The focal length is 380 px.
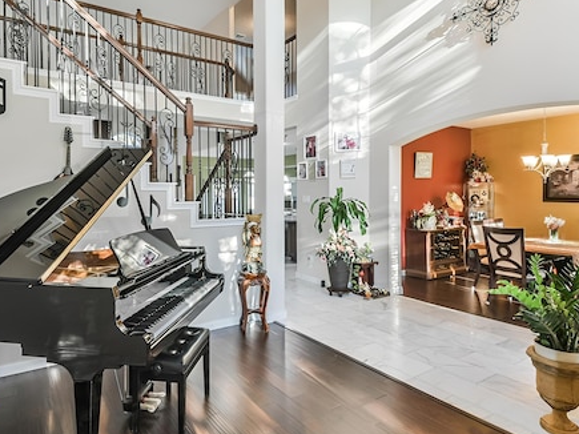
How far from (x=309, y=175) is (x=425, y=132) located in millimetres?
1698

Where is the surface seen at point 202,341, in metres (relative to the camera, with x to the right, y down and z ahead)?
(-0.56, 0.78, 2.39)

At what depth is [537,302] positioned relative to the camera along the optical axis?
2540mm

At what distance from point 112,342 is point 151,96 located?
4672mm

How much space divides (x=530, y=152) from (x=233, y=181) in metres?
5.54

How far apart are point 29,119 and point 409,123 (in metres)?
4.46

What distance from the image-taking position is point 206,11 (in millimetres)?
8183

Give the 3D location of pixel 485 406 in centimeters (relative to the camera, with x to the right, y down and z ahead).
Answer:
(124, 123, 275)

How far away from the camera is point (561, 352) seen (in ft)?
8.05

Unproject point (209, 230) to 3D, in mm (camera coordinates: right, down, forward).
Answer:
(-811, 137, 3756)

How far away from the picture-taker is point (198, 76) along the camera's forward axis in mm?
6778

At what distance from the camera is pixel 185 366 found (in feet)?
6.80

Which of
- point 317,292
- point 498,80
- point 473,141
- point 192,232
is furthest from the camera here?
point 473,141

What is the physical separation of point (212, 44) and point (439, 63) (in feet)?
17.9

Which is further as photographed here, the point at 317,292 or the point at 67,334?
the point at 317,292

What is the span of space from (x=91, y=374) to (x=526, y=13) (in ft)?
16.7

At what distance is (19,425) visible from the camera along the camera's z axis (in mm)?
2167

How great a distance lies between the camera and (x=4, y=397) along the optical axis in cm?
244

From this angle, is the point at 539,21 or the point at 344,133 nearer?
the point at 539,21

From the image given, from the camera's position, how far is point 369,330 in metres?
4.09

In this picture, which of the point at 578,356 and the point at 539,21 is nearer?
the point at 578,356

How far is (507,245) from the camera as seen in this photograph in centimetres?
514

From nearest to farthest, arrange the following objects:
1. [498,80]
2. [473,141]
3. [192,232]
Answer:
[192,232]
[498,80]
[473,141]
